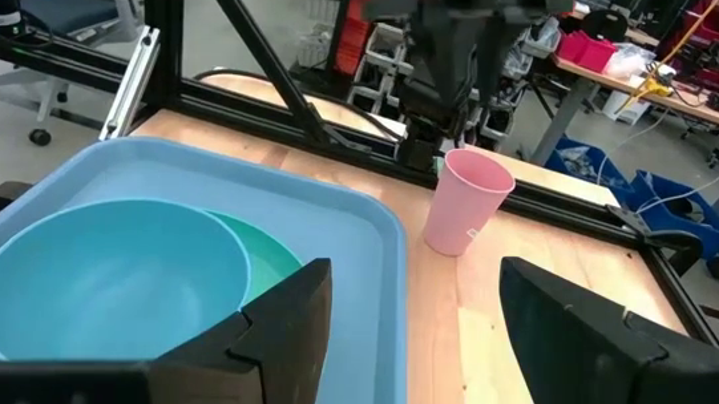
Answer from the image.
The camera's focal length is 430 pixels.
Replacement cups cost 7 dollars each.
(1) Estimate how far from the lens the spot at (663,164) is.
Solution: 3.29 m
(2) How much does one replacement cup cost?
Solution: 7 dollars
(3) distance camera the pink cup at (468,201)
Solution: 0.45 m
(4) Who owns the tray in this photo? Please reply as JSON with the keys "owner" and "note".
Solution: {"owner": null, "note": "The photo can't show who owns the tray."}
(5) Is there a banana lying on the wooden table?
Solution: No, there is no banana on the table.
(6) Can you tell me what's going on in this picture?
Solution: A gripper with two dark fingers hovers over a wooden table holding a pink cup and a blue tray with blue and green bowls, with a cluttered workspace behind.
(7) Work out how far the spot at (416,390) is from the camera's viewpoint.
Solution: 0.35 m
